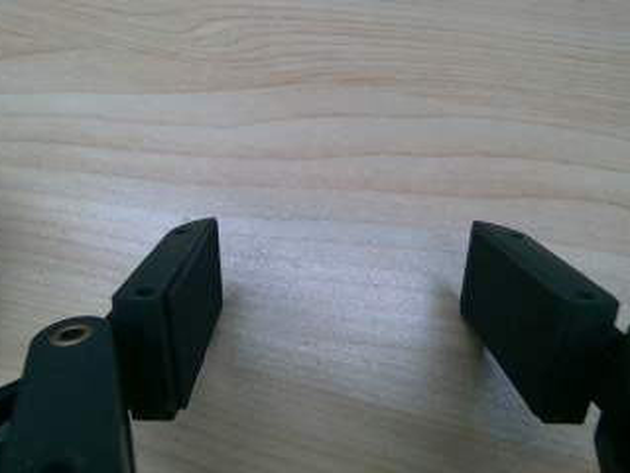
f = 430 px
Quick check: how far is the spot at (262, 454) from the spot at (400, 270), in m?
0.056 m
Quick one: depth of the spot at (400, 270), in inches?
4.6 in
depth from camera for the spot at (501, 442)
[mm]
97 mm
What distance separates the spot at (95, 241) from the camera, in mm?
116 mm
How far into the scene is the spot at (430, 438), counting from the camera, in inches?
3.8 in
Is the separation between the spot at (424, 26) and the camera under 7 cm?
Nope
